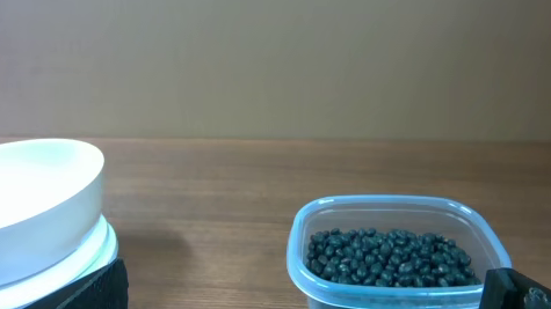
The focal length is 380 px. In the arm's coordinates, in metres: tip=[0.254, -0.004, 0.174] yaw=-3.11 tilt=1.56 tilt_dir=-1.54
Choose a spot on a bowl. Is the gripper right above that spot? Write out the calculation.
Bowl: at (24, 184)
Where the gripper would land: below the image
Gap right in the image ≈ -0.295 m
Gap up in the image ≈ 0.256 m
Image right, in the arm's axes = (cos(yaw), sin(yaw)) = (cos(-3.11), sin(-3.11)) = (-1.000, -0.032)
Image up, in the arm's axes = (-sin(yaw), cos(yaw)) = (0.032, -1.000)
Move = gap right × image right + gap up × image up = -0.295 × (-1.000, -0.032) + 0.256 × (0.032, -1.000) = (0.303, -0.247) m
Target = tip + move = (0.254, -0.004) + (0.303, -0.247) = (0.557, -0.251) m
Length of the move = √(0.303² + (-0.247)²) = 0.391 m
Lined up (within 0.02 m)? 0.391 ≥ 0.02, so no
